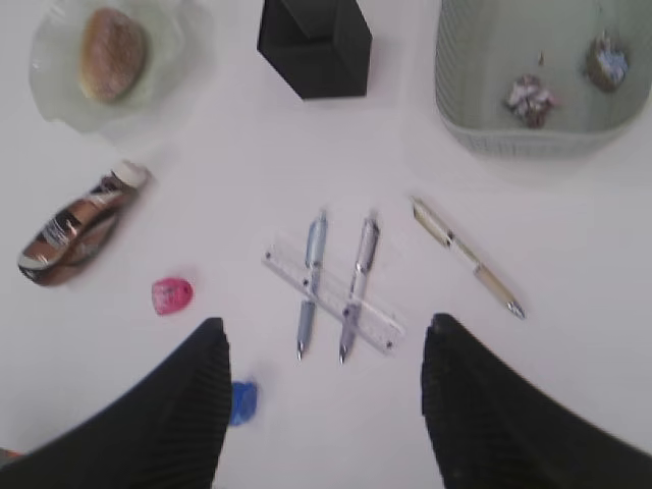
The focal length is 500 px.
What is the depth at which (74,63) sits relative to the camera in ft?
2.07

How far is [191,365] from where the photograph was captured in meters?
0.09

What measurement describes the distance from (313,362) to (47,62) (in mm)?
502

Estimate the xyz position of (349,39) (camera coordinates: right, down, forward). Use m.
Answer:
(0.020, -0.168, 0.450)

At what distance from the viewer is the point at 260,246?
52.1cm

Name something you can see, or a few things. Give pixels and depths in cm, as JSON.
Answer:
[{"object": "ruler", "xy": [330, 297], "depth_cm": 47.7}]

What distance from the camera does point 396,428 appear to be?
0.44 meters

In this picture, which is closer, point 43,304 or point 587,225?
point 587,225

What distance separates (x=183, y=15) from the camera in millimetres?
619

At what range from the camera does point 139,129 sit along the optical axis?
0.60 metres

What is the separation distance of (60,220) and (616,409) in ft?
1.81

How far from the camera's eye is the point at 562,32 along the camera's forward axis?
1.510ft

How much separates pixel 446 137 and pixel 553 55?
4.63 inches

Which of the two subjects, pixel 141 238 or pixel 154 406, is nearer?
pixel 154 406

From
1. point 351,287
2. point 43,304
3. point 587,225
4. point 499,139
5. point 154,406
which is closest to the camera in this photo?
point 154,406

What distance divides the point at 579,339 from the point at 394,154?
22.8 centimetres

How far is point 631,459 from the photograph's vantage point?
0.07m

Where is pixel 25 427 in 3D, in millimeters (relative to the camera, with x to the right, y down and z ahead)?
(-350, 234, 583)
